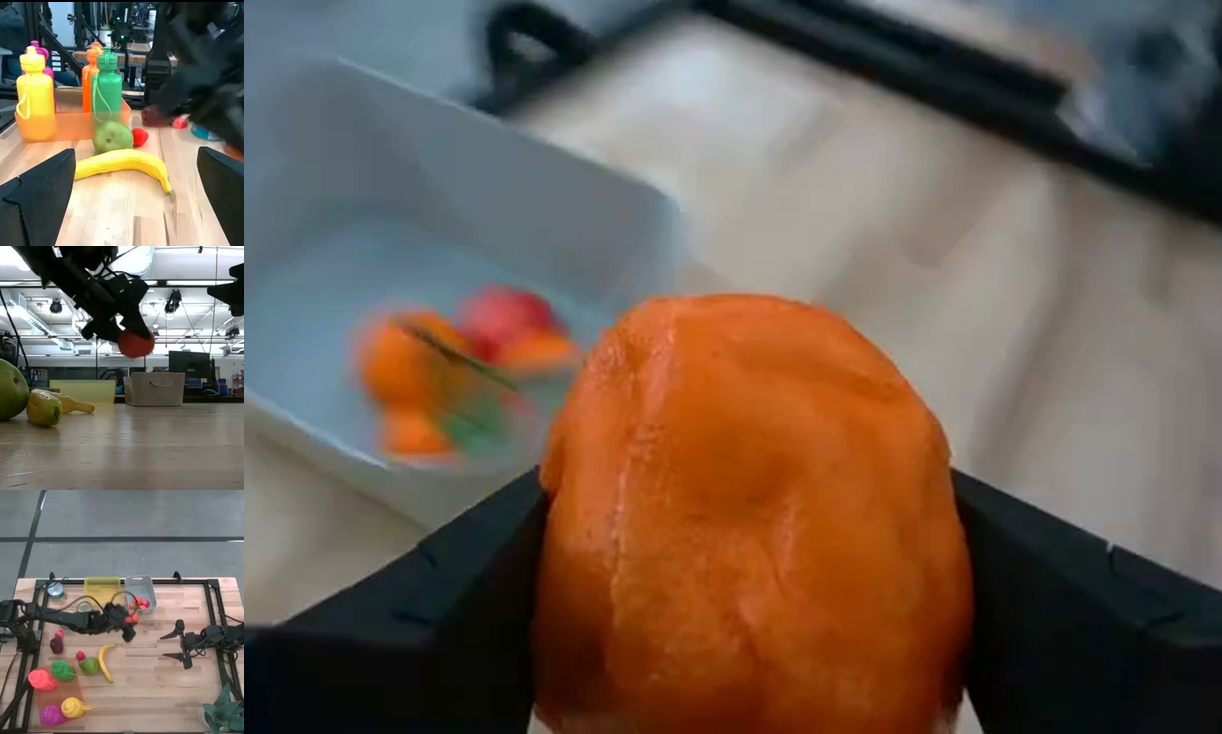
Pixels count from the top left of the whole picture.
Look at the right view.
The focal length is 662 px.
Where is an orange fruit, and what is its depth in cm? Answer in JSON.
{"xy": [753, 518], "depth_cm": 7.5}
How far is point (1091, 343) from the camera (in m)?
0.331
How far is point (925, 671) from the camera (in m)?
0.072
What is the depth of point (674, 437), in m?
0.077
